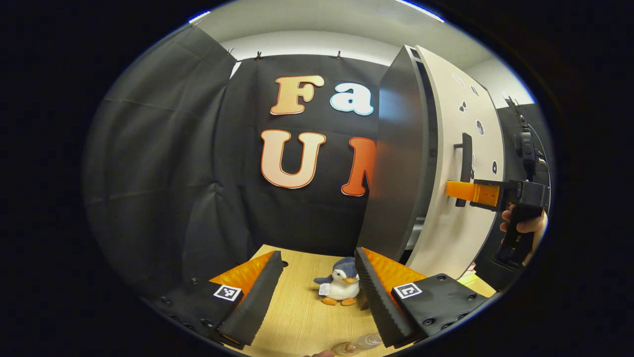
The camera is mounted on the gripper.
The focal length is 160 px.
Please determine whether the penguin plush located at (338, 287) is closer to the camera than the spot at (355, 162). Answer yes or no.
Yes
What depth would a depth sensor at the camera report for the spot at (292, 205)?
0.758 meters
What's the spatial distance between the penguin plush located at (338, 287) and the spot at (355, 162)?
0.596 meters
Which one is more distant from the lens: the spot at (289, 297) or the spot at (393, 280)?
The spot at (289, 297)
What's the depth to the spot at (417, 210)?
0.274 meters
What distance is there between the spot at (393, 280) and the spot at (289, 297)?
0.563 meters
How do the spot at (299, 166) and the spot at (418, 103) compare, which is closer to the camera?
The spot at (418, 103)
